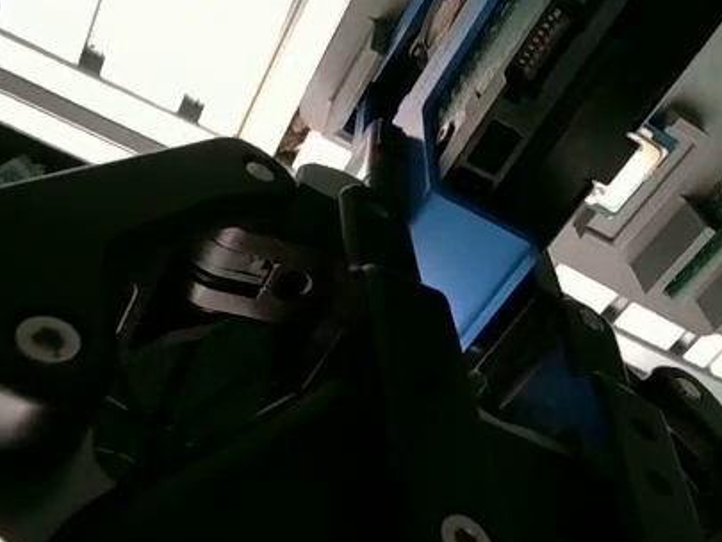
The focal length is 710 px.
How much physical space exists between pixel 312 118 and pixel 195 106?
0.046 m

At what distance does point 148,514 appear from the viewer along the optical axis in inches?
2.50

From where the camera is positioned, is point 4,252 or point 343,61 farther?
point 343,61

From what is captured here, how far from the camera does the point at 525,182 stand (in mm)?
114

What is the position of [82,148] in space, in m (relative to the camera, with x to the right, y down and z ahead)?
(-0.111, -0.049, 0.282)

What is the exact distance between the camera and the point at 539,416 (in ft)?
0.363

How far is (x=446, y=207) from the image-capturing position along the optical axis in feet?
0.379

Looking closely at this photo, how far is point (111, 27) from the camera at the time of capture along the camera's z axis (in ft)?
0.846

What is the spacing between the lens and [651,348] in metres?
0.323

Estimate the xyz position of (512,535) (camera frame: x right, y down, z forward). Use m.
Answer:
(0.015, 0.025, 0.068)

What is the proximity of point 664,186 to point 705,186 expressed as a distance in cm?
1.8

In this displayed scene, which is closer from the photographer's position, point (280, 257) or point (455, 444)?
point (455, 444)

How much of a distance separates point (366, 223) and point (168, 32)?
0.597 ft

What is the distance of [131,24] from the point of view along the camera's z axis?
0.257 metres

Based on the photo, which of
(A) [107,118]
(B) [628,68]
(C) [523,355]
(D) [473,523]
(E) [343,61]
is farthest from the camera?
(A) [107,118]

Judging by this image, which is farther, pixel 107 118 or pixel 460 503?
pixel 107 118

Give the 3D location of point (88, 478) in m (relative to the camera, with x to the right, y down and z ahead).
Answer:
(-0.026, 0.020, 0.067)

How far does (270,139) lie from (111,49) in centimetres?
6.7

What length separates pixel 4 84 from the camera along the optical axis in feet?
0.892

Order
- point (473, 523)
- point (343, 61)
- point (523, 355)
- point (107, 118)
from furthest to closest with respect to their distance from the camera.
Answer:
point (107, 118), point (343, 61), point (523, 355), point (473, 523)

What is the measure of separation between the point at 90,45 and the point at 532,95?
208 mm

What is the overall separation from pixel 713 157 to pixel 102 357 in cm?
25.3

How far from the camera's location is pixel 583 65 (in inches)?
4.00
